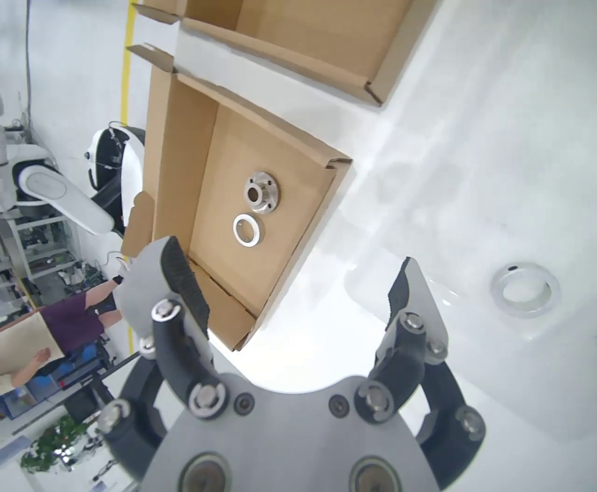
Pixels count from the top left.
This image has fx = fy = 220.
What distance is the spot at column 94, row 152 from the camera at? Reply in plain English.
Answer:
Around 1.229 m.
What's farther from the viewpoint: the spot at column 443, row 355 or the spot at column 482, row 132? Reply in plain English.
Answer:
Farther: the spot at column 482, row 132
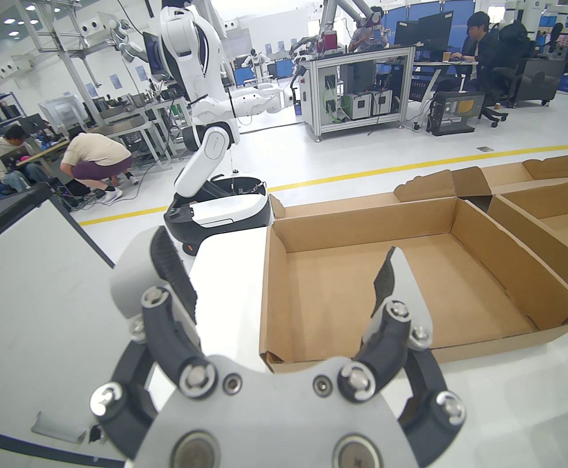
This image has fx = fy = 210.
What distance is the spot at column 77, row 184 from the camera at? Reply in plain English.
Answer:
Around 2.906 m.
What's farther from the viewpoint: the spot at column 282, row 419 or the spot at column 114, row 62? Reply in plain English.
Answer:
Farther: the spot at column 114, row 62
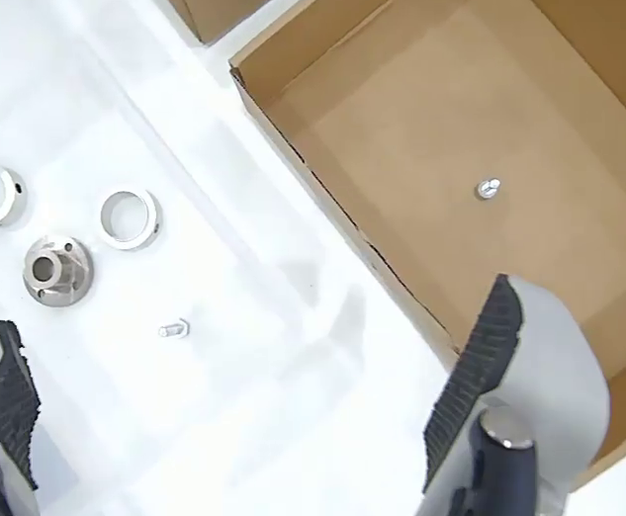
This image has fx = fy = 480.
What distance is the spot at column 221, row 417 from the camera at? Reply in plain English.
Answer:
Around 0.339 m.
What's farther from the viewpoint: the spot at column 170, row 278 or the spot at column 494, row 427? Reply in plain English.
Answer:
Farther: the spot at column 170, row 278
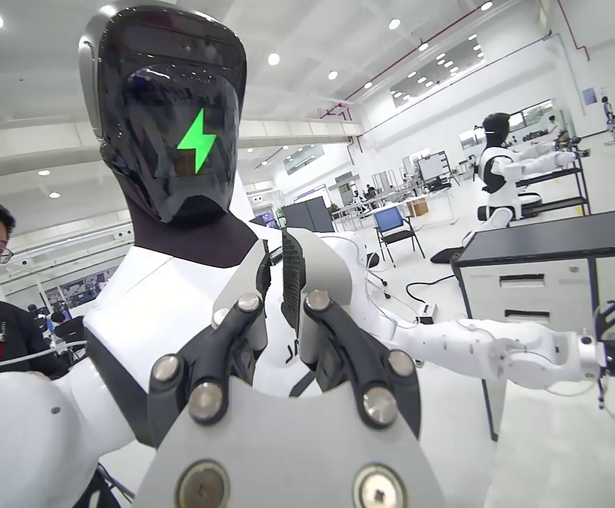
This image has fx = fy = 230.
What distance is the spot at column 319, row 41 from the camera at? Reply in plain English.
Answer:
Around 3.931 m.
What's farther from the viewpoint: the spot at column 268, row 90 or the spot at column 241, row 15? Reply in plain English.
Answer:
Farther: the spot at column 268, row 90
